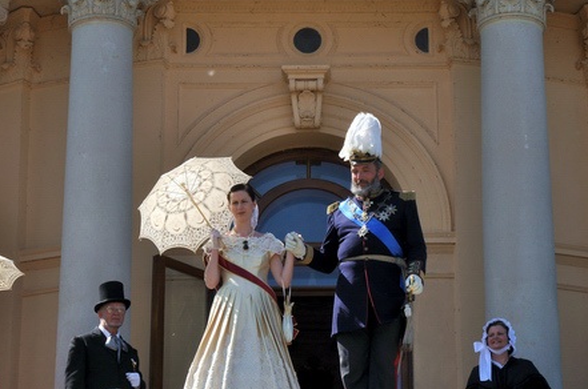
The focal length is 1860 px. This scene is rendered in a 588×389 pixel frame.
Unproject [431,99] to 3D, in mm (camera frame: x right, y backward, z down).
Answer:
(1309, -17724, -909)

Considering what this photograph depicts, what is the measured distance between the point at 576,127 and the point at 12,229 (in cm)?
547

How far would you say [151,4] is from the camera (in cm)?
1707

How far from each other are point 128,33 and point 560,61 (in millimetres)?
4279

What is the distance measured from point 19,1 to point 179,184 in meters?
5.30

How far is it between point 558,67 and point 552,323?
3338 mm

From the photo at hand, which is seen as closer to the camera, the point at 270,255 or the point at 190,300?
the point at 270,255

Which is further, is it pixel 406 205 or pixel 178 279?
pixel 178 279

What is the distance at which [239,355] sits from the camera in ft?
37.7

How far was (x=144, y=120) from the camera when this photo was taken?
1762cm

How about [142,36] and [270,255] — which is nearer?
[270,255]

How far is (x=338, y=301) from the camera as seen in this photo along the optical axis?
11594 mm

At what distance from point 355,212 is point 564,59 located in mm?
6691

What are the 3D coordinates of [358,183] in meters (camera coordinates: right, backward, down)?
(0.41, -11.84, -0.07)

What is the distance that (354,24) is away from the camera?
58.9ft

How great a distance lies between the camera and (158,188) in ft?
43.8

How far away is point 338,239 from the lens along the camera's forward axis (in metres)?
11.9

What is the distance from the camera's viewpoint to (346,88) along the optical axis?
58.4 ft

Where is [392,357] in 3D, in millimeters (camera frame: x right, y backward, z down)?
(608, -11467, 1007)

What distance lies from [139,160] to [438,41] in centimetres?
308

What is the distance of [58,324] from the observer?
1614 cm
